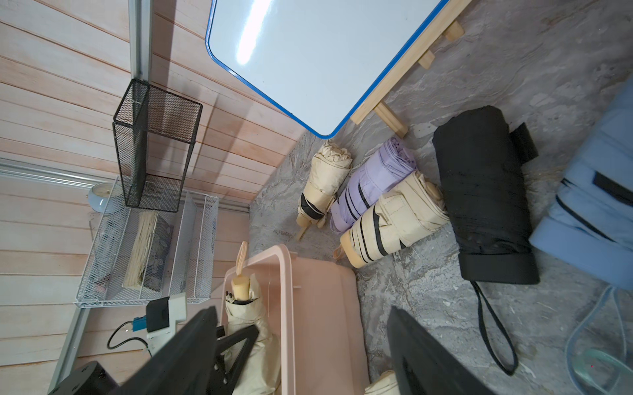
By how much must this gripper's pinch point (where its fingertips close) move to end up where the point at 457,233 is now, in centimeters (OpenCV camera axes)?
(15.2, -1.4, 12.4)

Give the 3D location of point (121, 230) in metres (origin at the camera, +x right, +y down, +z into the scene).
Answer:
(-0.510, 0.094, 0.617)

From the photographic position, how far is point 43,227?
627 mm

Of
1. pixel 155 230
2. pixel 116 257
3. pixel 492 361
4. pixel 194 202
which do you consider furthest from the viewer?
pixel 194 202

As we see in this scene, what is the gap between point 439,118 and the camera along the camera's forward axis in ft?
0.935

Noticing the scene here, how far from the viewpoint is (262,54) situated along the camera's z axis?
28.7 cm

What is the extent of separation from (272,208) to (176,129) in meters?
0.342

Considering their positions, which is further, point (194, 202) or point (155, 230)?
point (194, 202)

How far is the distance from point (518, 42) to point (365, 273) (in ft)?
1.021

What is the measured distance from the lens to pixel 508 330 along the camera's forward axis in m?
0.196

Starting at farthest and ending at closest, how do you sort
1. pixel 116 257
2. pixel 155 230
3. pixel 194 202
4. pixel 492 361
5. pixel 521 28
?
pixel 194 202 → pixel 155 230 → pixel 116 257 → pixel 521 28 → pixel 492 361

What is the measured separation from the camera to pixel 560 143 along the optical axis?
190 millimetres

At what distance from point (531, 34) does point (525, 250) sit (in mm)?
198

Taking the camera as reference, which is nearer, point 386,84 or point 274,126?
point 386,84

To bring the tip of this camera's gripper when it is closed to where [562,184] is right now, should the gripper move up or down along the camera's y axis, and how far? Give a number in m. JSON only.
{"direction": "up", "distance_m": 0.058}

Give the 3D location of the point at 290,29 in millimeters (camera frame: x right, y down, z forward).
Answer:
(-15, -180, 258)

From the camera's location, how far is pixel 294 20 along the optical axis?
0.251 m

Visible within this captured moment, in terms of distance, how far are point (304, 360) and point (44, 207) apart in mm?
871

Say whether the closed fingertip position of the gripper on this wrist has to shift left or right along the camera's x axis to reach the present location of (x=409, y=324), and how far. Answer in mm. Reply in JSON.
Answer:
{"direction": "right", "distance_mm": 38}

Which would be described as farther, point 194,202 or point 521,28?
point 194,202

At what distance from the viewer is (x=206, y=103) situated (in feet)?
1.836

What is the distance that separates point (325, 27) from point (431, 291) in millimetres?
307

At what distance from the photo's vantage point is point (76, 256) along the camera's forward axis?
636 millimetres

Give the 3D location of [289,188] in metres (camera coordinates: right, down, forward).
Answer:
(-0.042, -0.017, 0.633)

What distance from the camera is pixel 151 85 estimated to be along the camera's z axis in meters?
0.509

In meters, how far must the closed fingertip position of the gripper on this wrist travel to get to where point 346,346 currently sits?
0.243

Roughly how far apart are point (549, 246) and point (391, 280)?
0.554 feet
